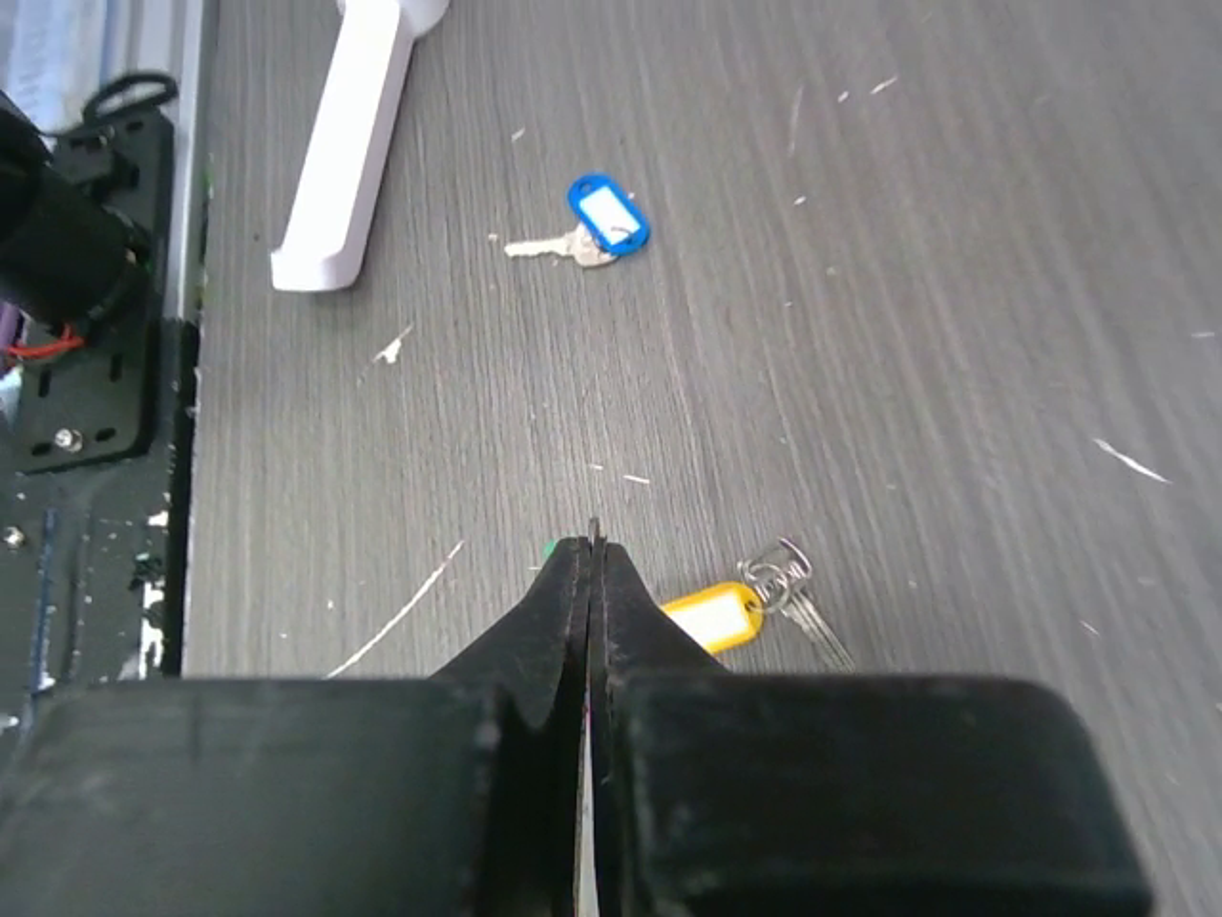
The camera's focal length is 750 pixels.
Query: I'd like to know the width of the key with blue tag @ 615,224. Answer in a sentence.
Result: In reality, the key with blue tag @ 615,224 is 2.2 centimeters wide.
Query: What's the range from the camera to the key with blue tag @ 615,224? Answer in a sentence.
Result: Along the camera's viewing axis, the key with blue tag @ 615,224 is 32.4 centimeters out.
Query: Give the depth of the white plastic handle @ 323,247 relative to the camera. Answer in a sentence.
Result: The picture puts the white plastic handle @ 323,247 at a depth of 32.9 centimeters.
